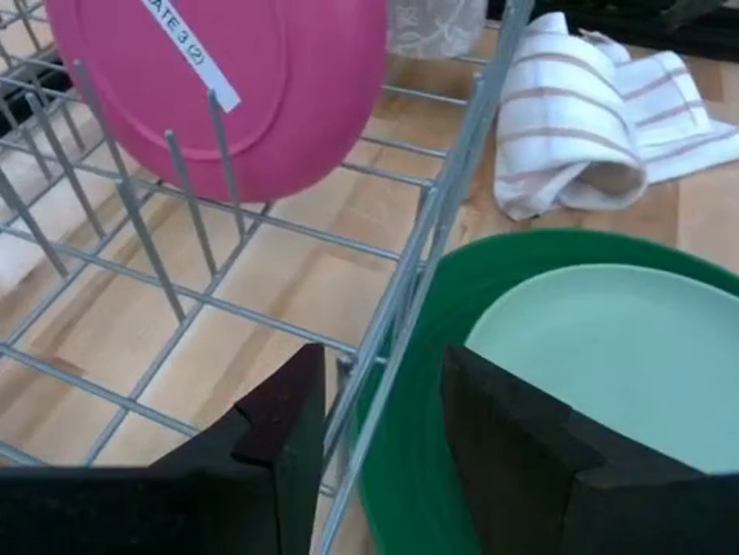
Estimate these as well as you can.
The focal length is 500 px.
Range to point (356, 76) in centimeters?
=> The z-distance from the camera to point (356, 76) is 23.0 cm.
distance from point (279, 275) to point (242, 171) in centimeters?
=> The straight-line distance between point (279, 275) and point (242, 171) is 8.5 cm.
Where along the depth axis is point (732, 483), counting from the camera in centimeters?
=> The depth of point (732, 483) is 4.1 cm.
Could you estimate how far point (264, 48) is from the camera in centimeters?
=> The camera sees point (264, 48) at a depth of 22.3 cm.
